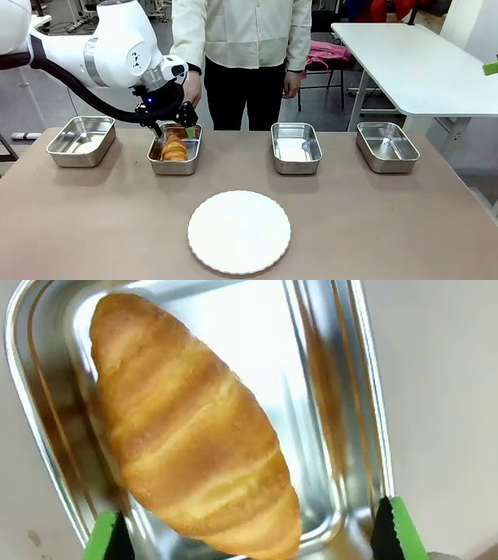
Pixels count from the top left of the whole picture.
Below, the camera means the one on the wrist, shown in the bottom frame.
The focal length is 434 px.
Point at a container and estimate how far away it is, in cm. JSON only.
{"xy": [352, 347], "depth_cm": 16.0}
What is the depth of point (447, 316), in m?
0.210
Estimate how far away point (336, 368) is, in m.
0.190
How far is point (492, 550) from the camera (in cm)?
25.8
